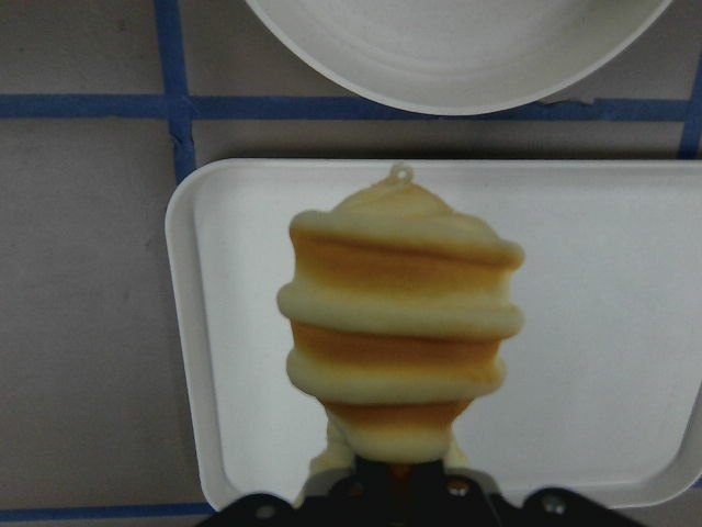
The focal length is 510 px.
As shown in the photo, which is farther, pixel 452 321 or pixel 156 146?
pixel 156 146

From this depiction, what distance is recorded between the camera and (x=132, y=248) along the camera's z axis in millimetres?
246

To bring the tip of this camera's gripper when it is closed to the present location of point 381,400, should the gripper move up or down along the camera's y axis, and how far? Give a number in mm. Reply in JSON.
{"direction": "up", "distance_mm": 26}

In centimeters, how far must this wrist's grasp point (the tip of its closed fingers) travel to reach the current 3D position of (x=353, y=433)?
4.2

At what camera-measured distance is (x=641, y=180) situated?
0.812 ft

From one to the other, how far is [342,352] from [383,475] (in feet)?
0.10

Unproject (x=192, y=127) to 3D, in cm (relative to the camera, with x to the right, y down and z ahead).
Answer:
(-7.1, -6.0, 22.6)

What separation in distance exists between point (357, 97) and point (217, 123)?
6.3cm

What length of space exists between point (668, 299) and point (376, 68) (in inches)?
7.89

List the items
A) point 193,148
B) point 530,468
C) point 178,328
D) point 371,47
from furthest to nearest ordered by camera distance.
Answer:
point 530,468 → point 178,328 → point 193,148 → point 371,47

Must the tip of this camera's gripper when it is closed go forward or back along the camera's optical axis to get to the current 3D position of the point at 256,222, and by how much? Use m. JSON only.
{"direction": "forward", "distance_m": 0.083}

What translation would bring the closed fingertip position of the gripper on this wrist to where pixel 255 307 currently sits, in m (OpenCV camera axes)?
(-0.062, -0.035, 0.101)

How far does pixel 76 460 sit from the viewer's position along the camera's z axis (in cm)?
29.4

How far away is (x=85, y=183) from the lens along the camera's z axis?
0.23 m

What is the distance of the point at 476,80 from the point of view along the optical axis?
0.21 meters

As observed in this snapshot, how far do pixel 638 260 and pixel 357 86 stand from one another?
17.5 centimetres

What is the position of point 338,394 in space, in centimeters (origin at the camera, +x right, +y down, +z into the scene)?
(-0.3, 3.1, 11.9)

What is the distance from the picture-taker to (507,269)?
5.95 inches

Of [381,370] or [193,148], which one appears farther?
[193,148]

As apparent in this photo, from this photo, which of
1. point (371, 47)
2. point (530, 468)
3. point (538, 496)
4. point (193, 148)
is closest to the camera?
point (538, 496)

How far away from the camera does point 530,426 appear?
0.30 meters

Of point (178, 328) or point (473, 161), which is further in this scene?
point (178, 328)

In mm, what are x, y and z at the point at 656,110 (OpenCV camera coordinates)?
(141, -71, 236)

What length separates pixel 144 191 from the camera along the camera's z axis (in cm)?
23.6

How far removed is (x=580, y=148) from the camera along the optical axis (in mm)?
241

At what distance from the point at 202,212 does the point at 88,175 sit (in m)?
0.05

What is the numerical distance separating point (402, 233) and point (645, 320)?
0.23 m
